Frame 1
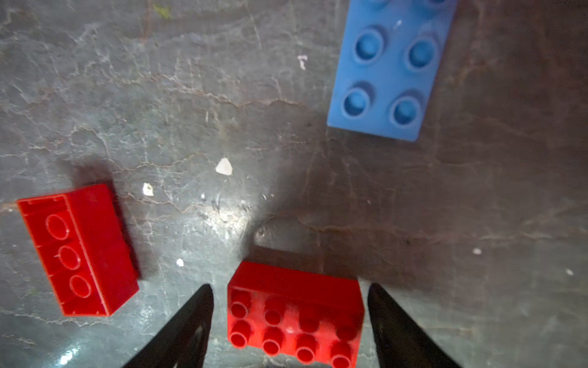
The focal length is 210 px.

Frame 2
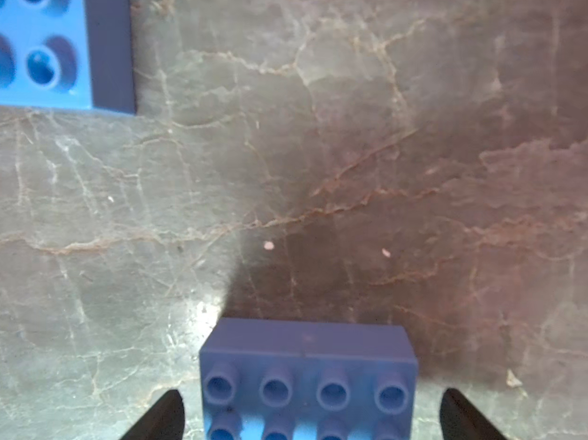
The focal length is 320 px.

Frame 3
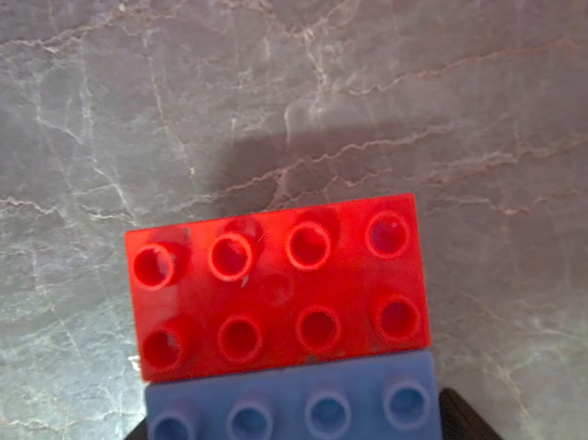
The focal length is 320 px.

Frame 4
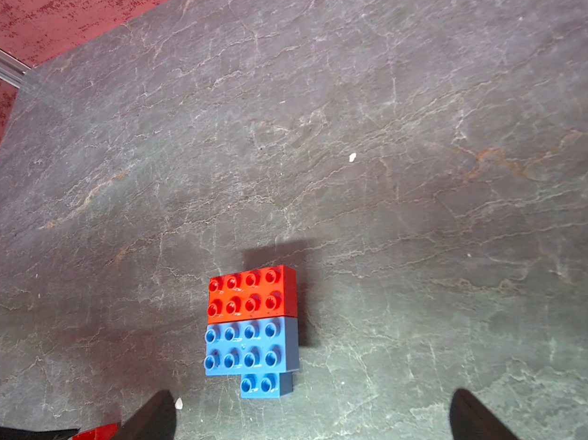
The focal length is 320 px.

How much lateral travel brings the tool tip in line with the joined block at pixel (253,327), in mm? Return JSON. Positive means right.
{"right_mm": -40}

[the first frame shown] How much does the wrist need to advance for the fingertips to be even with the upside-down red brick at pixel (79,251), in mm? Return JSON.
{"answer_mm": 16}

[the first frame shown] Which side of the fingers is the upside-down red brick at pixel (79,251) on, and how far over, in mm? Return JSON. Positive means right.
{"right_mm": -109}

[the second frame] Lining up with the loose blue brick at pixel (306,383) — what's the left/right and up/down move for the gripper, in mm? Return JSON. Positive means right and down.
{"right_mm": -2, "down_mm": -11}

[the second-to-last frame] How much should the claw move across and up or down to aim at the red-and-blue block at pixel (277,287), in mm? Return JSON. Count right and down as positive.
{"right_mm": -8, "down_mm": -48}

